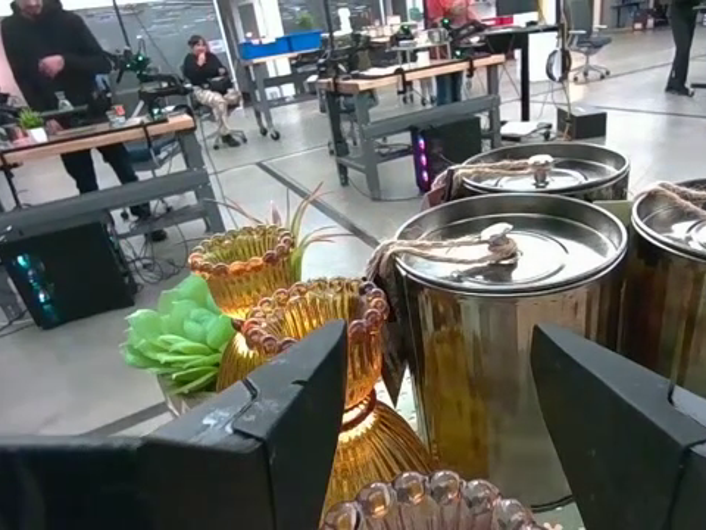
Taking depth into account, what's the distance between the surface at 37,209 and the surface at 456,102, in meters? 2.706 meters.
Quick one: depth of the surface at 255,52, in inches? 199.7 inches.
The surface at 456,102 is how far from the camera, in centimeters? 346.3 centimeters.
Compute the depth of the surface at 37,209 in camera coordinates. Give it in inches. 104.6 inches.
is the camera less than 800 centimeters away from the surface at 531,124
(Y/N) Y.
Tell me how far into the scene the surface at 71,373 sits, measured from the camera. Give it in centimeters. 218.7 centimeters.
